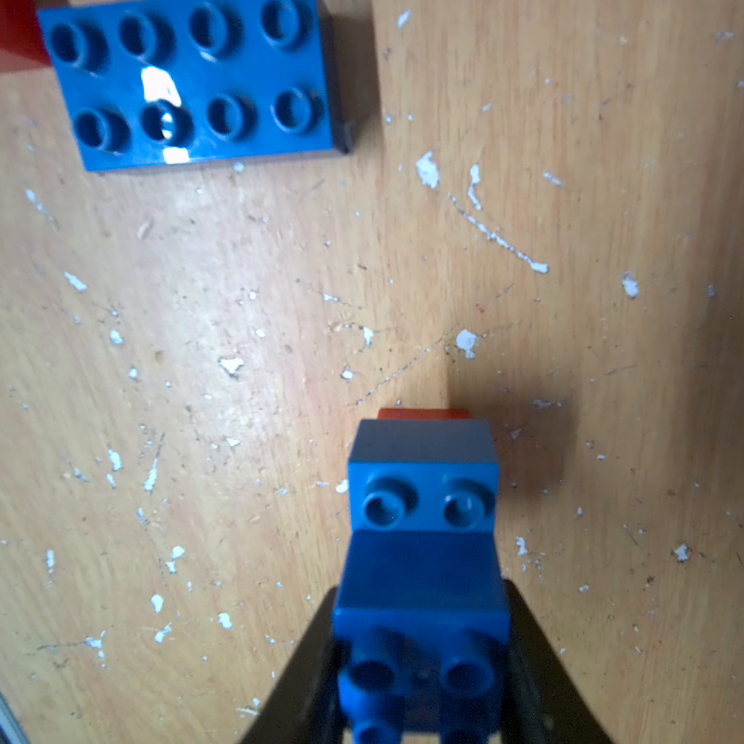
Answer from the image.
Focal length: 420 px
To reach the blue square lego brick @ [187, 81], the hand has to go left.
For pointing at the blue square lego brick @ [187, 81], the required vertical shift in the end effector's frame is up.
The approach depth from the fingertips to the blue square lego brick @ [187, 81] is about 0.051 meters.
